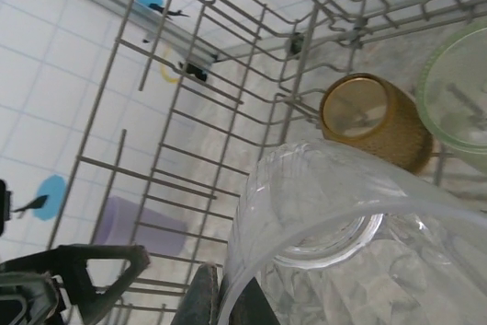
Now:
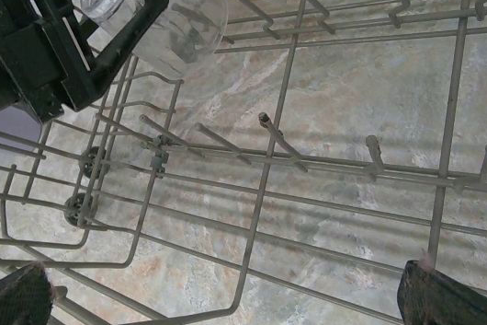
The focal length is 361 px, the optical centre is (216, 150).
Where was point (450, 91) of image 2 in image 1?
out of view
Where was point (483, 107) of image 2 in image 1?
out of view
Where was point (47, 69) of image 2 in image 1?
moved
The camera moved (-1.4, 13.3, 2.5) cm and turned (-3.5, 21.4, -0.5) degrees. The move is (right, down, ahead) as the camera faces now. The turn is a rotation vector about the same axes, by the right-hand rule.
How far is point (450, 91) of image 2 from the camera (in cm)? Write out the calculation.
Match in image 1: out of view, so can't triangulate
Depth by eye ≈ 23.8 cm
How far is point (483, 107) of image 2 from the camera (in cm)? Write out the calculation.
Match in image 1: out of view, so can't triangulate
Depth by eye ≈ 22.5 cm
